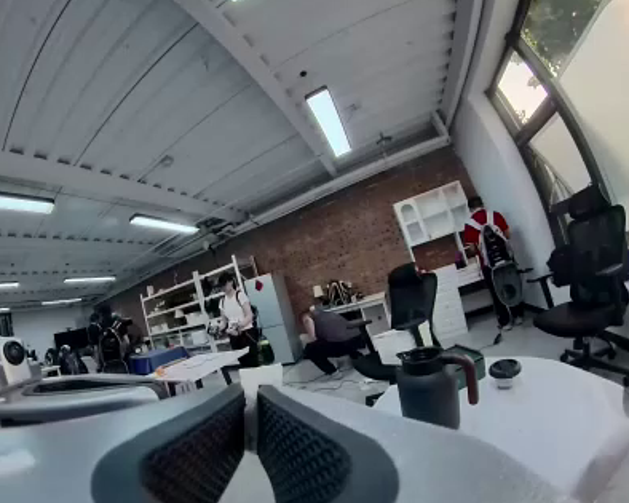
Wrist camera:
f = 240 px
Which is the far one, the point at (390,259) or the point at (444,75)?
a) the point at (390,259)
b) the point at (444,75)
a) the point at (390,259)
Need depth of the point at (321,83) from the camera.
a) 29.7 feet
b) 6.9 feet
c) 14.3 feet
b) 6.9 feet
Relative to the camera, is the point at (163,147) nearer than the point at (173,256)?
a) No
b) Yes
b) Yes
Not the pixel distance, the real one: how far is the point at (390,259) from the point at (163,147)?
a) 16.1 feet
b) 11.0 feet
b) 11.0 feet
